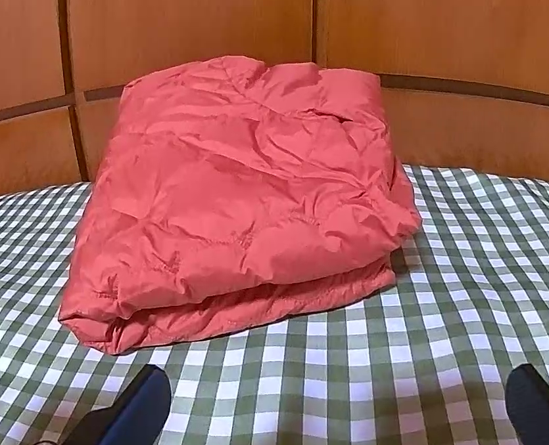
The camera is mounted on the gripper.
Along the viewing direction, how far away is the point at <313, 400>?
around 25cm
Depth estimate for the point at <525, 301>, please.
around 33cm
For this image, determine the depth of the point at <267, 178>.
around 32cm
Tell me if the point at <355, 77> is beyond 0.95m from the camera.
no
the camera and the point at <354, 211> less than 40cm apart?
yes
